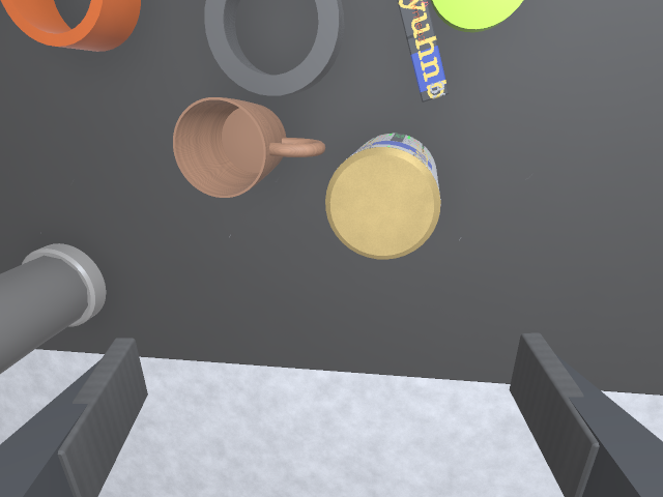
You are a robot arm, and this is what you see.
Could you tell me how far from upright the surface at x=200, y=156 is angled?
5°
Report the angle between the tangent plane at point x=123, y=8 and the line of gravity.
0°
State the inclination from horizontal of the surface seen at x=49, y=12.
90°
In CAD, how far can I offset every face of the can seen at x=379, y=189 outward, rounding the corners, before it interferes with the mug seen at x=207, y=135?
0.020 m
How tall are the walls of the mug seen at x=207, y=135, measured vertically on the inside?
0.071 m
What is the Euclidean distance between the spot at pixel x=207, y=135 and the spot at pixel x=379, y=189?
0.178 m
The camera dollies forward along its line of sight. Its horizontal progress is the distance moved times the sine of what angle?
22°
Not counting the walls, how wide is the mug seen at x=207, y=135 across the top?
0.070 m
